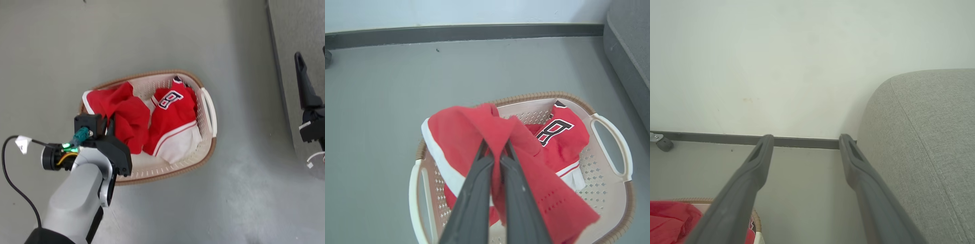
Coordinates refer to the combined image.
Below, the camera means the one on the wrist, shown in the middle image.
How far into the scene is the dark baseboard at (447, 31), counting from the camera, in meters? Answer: 0.477 metres
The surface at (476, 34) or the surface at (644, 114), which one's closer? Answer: The surface at (644, 114)
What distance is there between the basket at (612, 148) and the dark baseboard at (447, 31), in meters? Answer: 0.555 metres
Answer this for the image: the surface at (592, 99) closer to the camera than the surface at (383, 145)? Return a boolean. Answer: False
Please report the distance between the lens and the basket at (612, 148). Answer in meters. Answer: 0.410 metres
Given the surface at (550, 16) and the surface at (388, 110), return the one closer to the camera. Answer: The surface at (388, 110)
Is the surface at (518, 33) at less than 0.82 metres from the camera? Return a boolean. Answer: True
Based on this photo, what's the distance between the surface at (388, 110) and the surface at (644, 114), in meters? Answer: 0.627 metres
